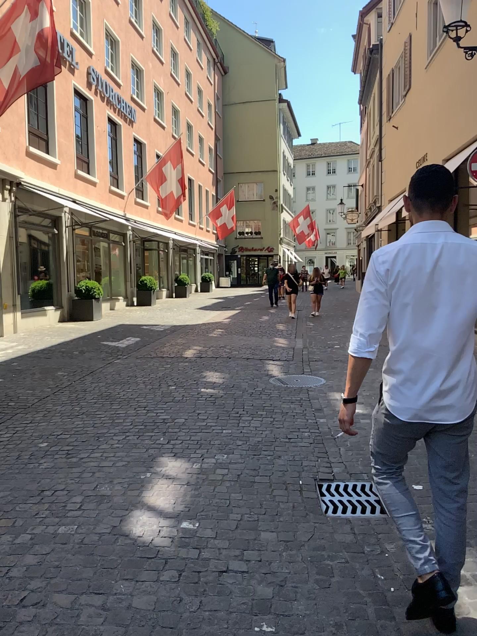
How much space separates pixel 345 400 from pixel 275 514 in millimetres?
1230

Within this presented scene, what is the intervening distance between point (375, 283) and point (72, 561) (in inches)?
74.7

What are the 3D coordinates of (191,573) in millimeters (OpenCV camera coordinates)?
(-217, 1162, 2395)

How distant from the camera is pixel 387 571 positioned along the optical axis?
8.00ft

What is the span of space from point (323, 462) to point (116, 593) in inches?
77.9

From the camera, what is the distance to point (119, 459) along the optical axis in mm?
3871

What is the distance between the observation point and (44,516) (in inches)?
118

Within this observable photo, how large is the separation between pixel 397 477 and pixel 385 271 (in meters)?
0.82

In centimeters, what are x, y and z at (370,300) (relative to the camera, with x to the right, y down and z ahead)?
(48, -6, 194)

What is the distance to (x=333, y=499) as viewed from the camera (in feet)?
10.6

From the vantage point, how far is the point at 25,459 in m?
3.93

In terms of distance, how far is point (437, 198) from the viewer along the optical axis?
1932 millimetres

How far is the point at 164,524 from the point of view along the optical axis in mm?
2873

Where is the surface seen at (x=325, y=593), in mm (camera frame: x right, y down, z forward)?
(368, 1188, 2273)

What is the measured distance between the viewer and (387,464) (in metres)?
2.07

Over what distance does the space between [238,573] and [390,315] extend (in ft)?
4.48

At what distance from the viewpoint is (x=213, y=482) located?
3.46m
